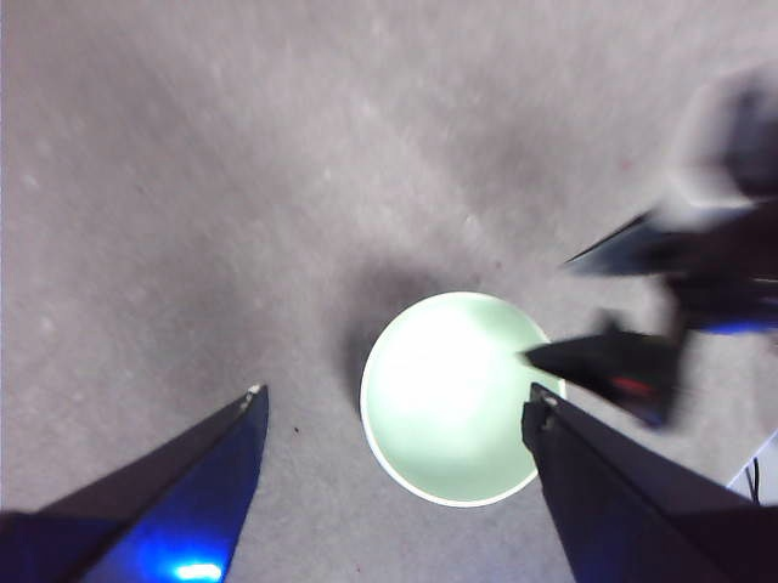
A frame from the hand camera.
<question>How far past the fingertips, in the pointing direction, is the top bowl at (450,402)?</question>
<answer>Counting only the direction the gripper points, the top bowl is ahead of the jaw tips by 10.5 inches.</answer>
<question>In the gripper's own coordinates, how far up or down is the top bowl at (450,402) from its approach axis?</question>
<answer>In the gripper's own frame, the vertical correction needed to align with the top bowl at (450,402) is 6.5 inches down.</answer>
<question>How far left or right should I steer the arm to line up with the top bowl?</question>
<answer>The side-to-side move that centers the gripper on the top bowl is 1.6 inches right.</answer>
